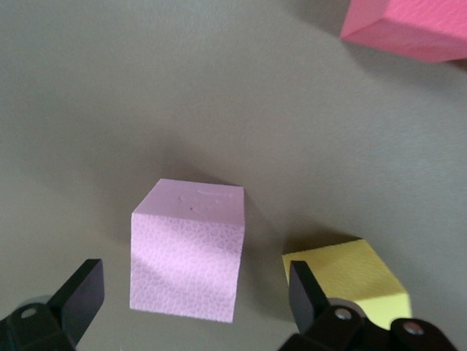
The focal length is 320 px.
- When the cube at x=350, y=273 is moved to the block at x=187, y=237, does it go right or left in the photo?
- left
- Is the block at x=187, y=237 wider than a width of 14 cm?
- no
